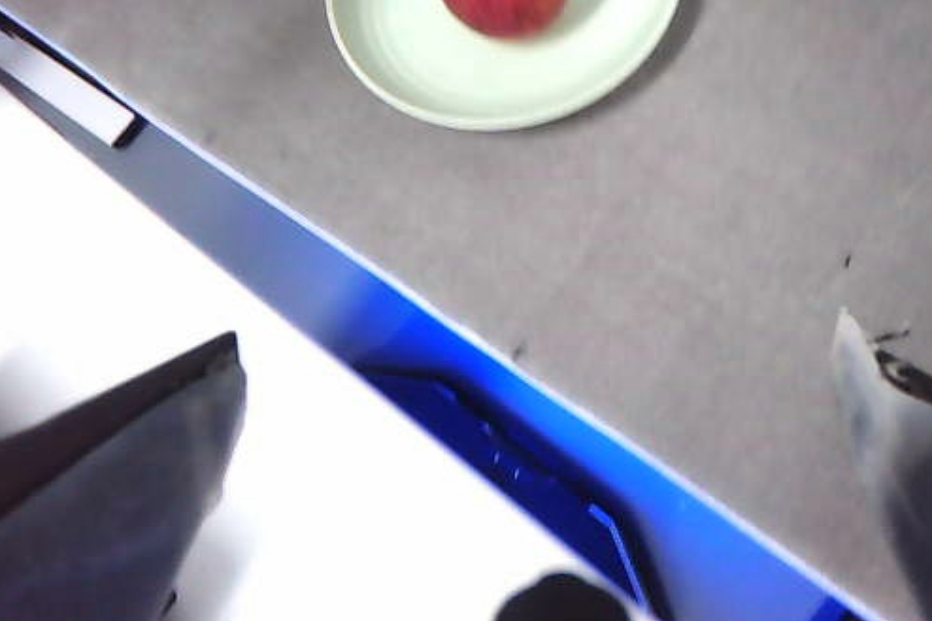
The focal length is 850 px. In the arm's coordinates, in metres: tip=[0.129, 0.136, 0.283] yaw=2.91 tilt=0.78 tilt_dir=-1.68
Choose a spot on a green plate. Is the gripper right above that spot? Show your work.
Green plate: pixel (444, 72)
Spot straight below the gripper: (615, 486)
Gap right in the picture ≈ -0.090 m
Gap up in the picture ≈ 0.215 m
Picture right, in the arm's axes = (cos(yaw), sin(yaw)) = (cos(2.91), sin(2.91)) = (-0.973, 0.230)
Picture up, in the arm's axes = (-sin(yaw), cos(yaw)) = (-0.230, -0.973)
Move = gap right * picture right + gap up * picture up = -0.090 * (-0.973, 0.230) + 0.215 * (-0.230, -0.973) = (0.038, -0.230) m
New position = tip + move = (0.129, 0.136) + (0.038, -0.230) = (0.167, -0.094) m
Length of the move = sqrt(0.038^2 + (-0.230)^2) = 0.233 m
Lined up (within 0.02 m)? 0.233 >= 0.02, so no
